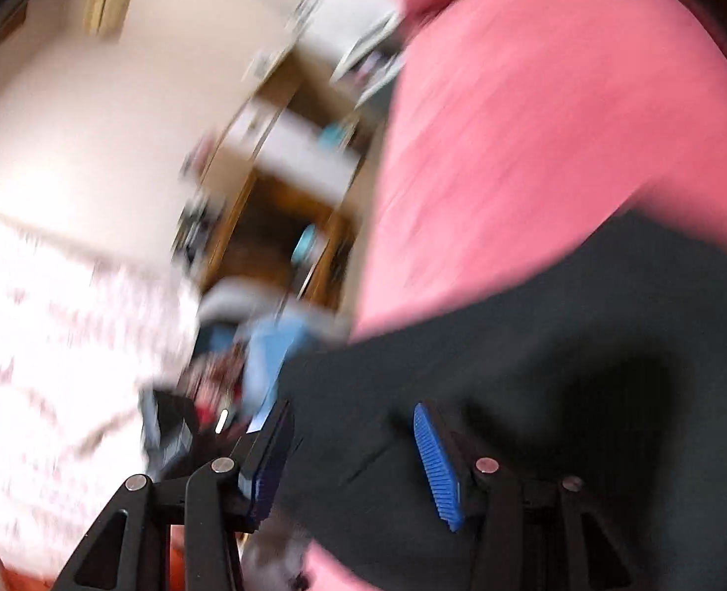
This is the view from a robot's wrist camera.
**Verify: the spot at (514,88) has smaller depth from the camera than the spot at (163,214). Write 1 for yes and 0 for no.**
1

**Does the spot at (169,130) fall at a range of less than 90 inches from the camera? Write 1 for yes and 0 for no.**
1

**What's the range from the camera to the spot at (234,138)? I need it in inches. Write numbers in words.**
Forty-two inches.

